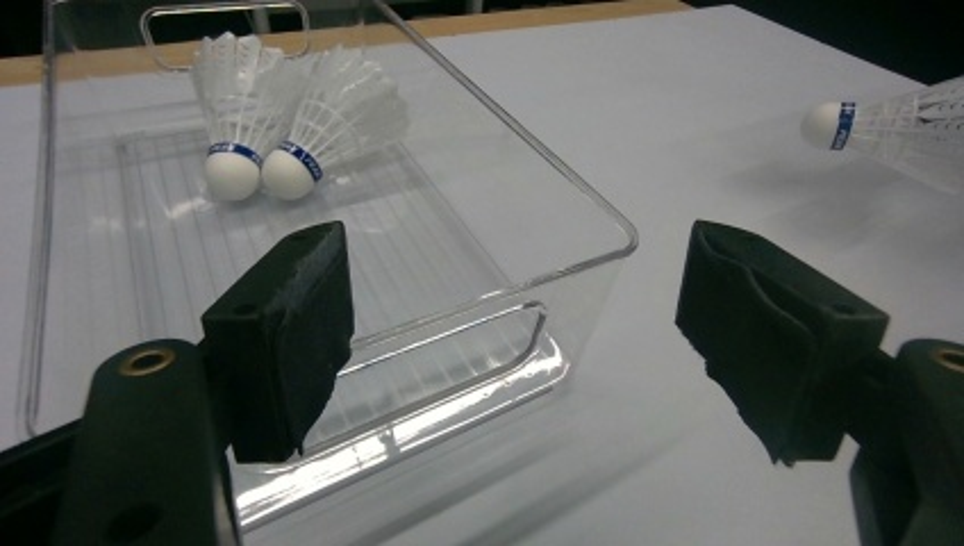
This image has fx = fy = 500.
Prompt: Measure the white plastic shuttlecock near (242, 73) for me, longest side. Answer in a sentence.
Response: Physically, the white plastic shuttlecock near (242, 73) is about 2.9 inches in length.

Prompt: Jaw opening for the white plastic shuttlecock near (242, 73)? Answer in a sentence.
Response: The width across the white plastic shuttlecock near (242, 73) works out to 1.7 inches.

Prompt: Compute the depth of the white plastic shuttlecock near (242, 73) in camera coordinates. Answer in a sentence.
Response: The range from the camera to the white plastic shuttlecock near (242, 73) is 9.9 inches.

